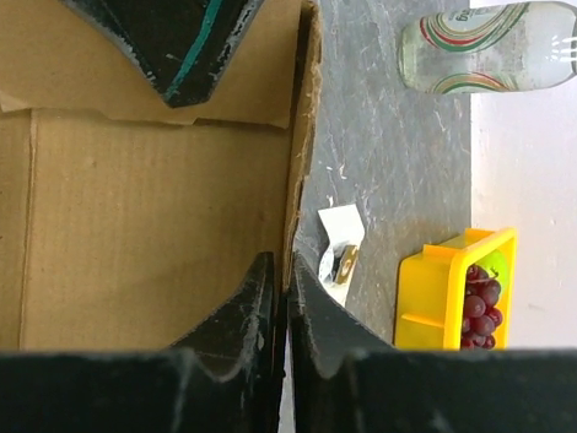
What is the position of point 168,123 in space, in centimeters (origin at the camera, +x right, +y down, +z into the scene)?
(-4.1, -3.2, 16.5)

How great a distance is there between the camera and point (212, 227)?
0.174 metres

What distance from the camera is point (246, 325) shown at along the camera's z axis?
0.091 meters

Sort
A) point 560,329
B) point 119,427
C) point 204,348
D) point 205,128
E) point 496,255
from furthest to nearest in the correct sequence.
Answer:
1. point 560,329
2. point 496,255
3. point 205,128
4. point 204,348
5. point 119,427

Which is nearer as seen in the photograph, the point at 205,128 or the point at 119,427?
the point at 119,427

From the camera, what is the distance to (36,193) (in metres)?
0.163

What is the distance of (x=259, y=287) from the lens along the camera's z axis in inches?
4.49

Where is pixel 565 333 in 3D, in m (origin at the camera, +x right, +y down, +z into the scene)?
(0.390, 0.164, 0.676)

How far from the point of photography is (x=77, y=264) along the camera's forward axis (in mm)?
171

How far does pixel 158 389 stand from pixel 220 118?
0.448 feet

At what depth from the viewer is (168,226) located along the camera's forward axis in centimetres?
17.5

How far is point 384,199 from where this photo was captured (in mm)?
403

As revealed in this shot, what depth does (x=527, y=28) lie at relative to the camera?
0.336 meters

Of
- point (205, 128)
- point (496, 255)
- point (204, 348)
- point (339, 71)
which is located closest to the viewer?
point (204, 348)

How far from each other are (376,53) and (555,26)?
12.5 centimetres

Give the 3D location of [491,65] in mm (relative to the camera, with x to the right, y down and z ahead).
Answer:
(151, -112, 353)

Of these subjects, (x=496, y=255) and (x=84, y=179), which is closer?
(x=84, y=179)

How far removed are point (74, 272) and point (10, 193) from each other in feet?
0.114

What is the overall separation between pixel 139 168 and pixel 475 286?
1.279 ft

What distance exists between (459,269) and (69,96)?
1.099 ft

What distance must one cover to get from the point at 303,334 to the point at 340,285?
0.261m

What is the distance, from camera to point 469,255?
414 millimetres

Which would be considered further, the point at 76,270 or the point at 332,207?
the point at 332,207
